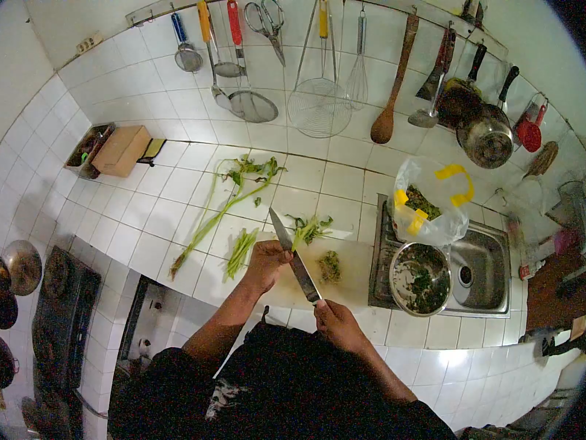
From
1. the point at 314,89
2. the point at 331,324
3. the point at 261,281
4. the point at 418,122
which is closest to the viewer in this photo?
the point at 331,324

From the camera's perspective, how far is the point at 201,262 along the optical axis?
676 mm

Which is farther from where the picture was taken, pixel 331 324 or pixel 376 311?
pixel 376 311

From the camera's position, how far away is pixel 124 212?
76.2 centimetres

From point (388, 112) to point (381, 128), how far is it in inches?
2.44

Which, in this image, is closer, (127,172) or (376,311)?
(376,311)

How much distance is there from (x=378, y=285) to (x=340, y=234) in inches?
8.18

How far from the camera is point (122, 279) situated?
2.714ft

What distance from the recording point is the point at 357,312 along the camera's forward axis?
61.7cm

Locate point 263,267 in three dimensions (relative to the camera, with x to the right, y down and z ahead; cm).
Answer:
(-5.7, 9.1, 43.2)

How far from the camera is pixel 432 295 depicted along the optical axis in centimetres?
61.3

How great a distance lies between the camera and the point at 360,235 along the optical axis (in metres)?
0.726

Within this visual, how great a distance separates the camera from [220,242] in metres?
0.705

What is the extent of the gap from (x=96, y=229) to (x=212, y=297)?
0.671 m

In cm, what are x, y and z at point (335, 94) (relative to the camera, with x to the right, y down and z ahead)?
(12.4, -34.6, 54.9)

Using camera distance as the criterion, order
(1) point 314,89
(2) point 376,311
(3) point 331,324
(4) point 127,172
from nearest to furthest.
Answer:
(3) point 331,324
(1) point 314,89
(2) point 376,311
(4) point 127,172

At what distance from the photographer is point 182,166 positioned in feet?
2.847

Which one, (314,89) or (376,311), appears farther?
(376,311)

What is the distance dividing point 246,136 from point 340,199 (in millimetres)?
449

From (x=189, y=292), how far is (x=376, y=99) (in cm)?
80.6

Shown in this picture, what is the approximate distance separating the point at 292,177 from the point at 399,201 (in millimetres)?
433

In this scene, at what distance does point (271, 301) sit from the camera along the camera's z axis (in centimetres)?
64.4

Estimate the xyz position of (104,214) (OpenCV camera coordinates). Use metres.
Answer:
(-0.848, -0.023, 0.763)
